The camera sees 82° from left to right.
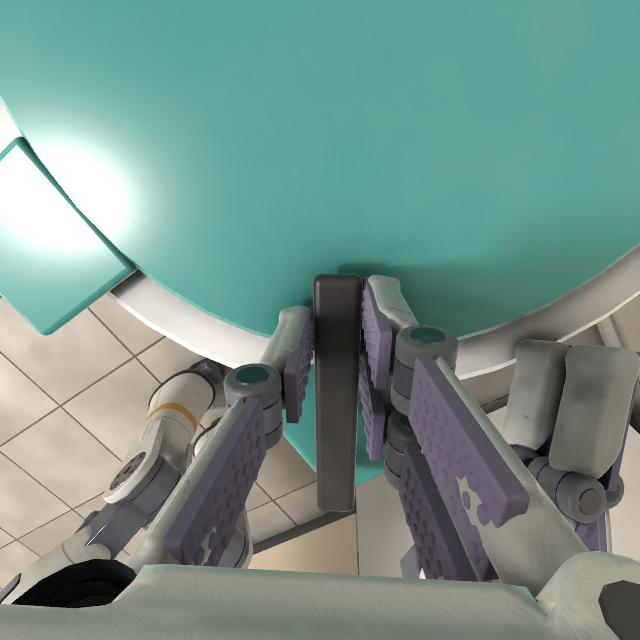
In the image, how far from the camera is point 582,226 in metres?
0.13

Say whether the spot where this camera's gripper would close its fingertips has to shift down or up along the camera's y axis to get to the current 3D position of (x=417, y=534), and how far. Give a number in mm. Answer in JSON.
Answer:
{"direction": "down", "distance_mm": 39}

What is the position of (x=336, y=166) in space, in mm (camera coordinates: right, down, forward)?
(6, -54, 128)

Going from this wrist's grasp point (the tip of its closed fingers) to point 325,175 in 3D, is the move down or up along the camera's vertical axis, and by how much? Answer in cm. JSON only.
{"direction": "up", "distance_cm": 6.2}

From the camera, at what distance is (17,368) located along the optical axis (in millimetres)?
974

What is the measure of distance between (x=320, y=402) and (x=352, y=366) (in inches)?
0.85

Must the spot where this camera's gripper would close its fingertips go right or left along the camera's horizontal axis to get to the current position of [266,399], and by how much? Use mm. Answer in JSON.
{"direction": "left", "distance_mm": 20}

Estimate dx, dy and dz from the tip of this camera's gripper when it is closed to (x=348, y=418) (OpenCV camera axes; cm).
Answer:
(0.6, 3.1, 2.2)

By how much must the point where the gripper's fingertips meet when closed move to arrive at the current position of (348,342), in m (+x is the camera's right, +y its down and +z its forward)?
(0.005, -0.002, 0.008)

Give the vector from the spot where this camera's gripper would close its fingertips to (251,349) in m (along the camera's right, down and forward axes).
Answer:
(-0.039, 0.004, 0.046)

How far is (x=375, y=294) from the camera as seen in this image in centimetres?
11.7

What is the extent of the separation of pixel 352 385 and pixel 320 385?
1.3cm

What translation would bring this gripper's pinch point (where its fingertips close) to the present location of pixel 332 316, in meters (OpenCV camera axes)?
(-0.001, -0.012, 0.004)

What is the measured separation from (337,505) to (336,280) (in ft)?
0.37

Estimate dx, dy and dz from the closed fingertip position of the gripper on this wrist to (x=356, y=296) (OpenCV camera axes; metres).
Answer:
(0.007, -0.019, 0.000)

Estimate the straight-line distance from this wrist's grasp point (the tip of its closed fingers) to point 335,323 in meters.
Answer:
0.01

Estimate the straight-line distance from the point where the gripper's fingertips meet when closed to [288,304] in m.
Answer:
0.03

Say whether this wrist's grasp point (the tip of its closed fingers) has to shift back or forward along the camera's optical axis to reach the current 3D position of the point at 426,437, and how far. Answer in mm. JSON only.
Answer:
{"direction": "back", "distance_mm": 53}

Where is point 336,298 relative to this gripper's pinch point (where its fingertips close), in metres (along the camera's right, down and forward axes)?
(0.000, -0.018, 0.001)

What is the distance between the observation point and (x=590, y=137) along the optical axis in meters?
0.12
